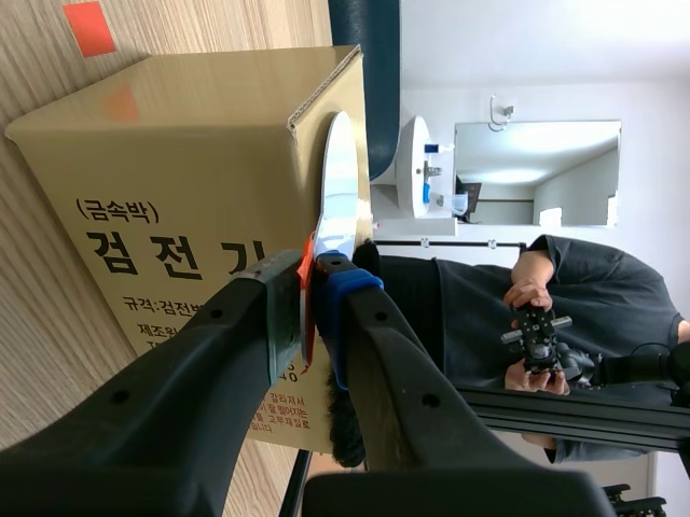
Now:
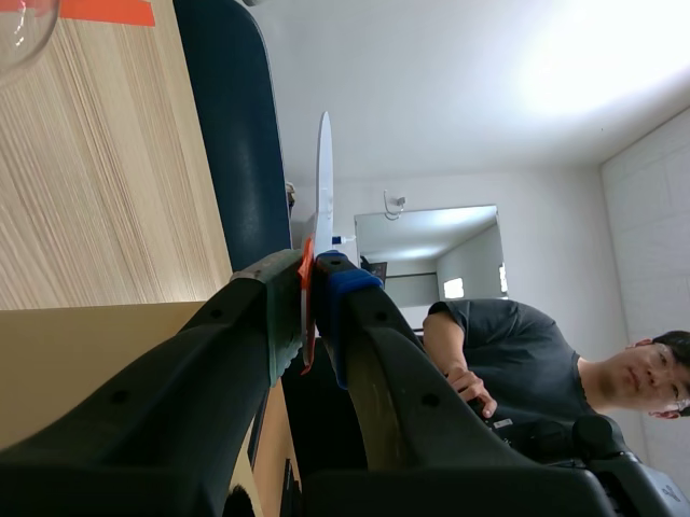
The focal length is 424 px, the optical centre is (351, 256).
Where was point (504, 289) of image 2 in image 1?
[610, 222]
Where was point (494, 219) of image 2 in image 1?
[615, 141]
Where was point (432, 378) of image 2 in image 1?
on the gripper
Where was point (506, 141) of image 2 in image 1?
[651, 45]
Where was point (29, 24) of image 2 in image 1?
out of view
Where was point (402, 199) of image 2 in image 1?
[510, 109]
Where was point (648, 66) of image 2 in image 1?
out of view
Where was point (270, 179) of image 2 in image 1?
[387, 37]
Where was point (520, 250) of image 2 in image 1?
[639, 179]
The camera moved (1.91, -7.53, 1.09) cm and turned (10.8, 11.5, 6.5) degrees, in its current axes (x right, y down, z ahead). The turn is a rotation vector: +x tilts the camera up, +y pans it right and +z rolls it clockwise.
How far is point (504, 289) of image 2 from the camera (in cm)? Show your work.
Same point in image 1: (610, 222)
Lens distortion: small
With the camera's turn undone = (610, 222) rotated by (-10.8, -11.5, -6.5) degrees = (504, 280)
Parallax in y = 280 - 289 = -9 px, too small to triangulate
Depth by eye: about 282.7 cm
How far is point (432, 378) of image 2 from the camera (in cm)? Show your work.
Same point in image 1: it moves with the camera, so can't triangulate
Depth by eye: about 6.9 cm
